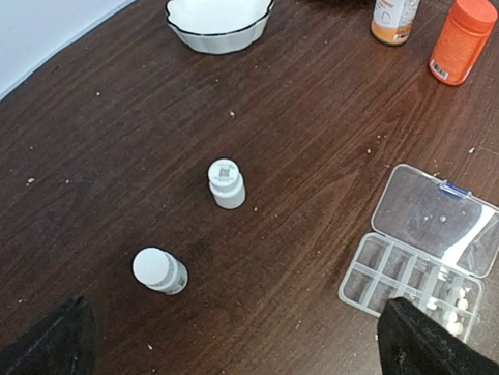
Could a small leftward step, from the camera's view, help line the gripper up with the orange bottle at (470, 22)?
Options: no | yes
no

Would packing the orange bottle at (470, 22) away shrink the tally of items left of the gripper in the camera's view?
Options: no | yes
no

